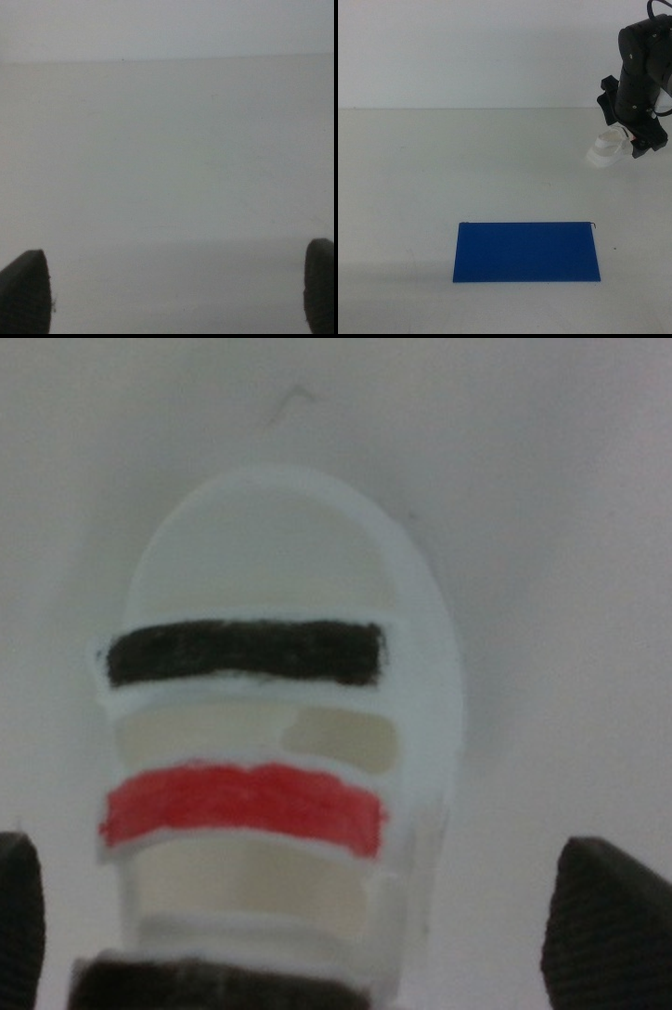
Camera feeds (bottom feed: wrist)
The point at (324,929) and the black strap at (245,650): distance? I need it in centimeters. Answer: 4.3 centimeters
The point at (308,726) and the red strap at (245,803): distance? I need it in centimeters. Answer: 1.6 centimeters
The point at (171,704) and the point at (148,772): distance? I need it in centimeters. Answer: 1.1 centimeters
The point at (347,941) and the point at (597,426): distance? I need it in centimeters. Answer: 9.3 centimeters
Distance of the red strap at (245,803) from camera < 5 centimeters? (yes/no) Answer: No
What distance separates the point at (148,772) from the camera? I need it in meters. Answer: 0.130 meters
